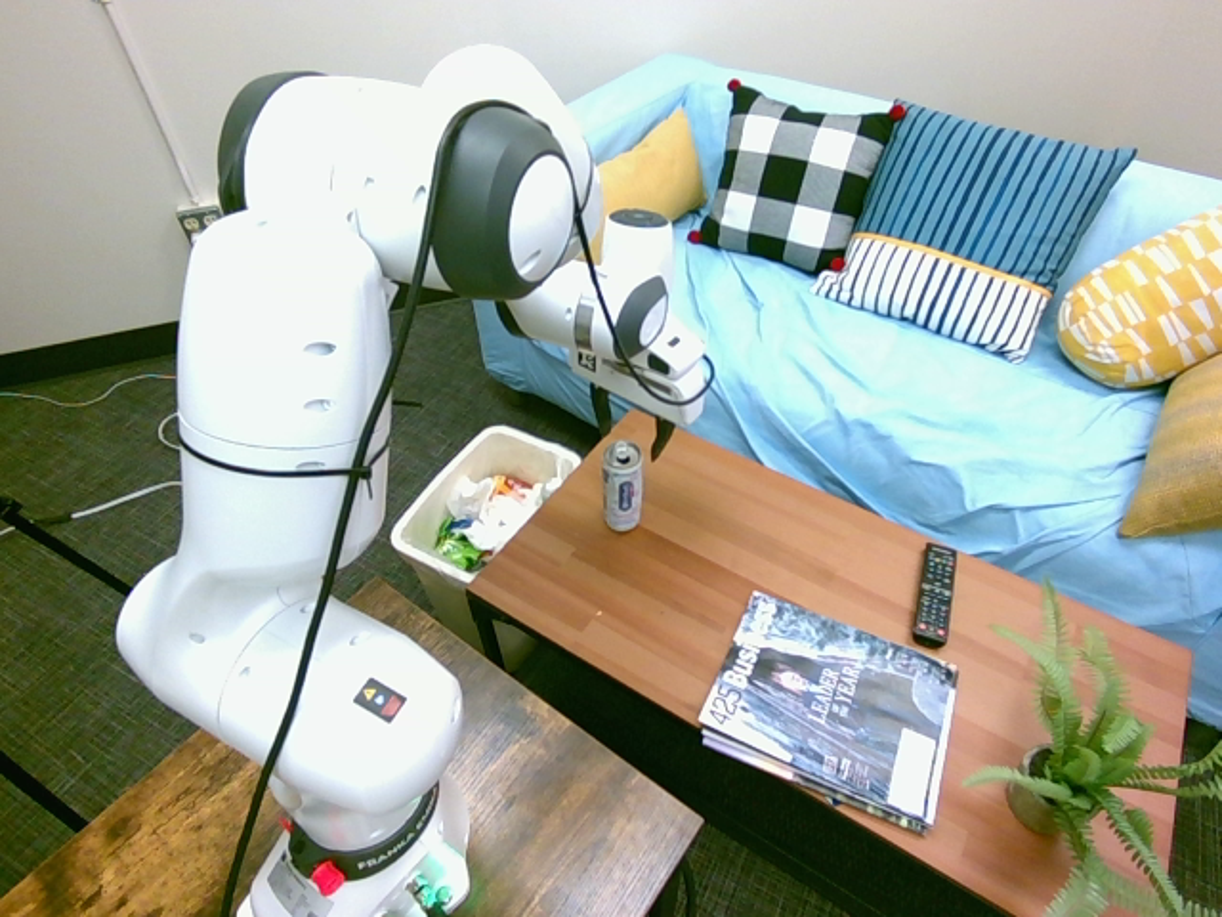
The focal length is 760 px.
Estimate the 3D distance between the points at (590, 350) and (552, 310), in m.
0.059
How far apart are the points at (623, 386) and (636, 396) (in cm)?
2.3
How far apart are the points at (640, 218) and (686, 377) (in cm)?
19.8
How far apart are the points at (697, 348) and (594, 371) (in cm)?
15.8
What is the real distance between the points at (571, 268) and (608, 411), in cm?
29.0
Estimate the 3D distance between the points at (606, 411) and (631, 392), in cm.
8.2
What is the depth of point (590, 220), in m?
0.588
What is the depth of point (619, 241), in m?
0.812
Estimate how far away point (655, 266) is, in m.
0.829
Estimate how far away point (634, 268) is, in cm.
80.3
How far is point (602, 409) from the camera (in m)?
1.058
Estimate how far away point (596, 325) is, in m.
0.790
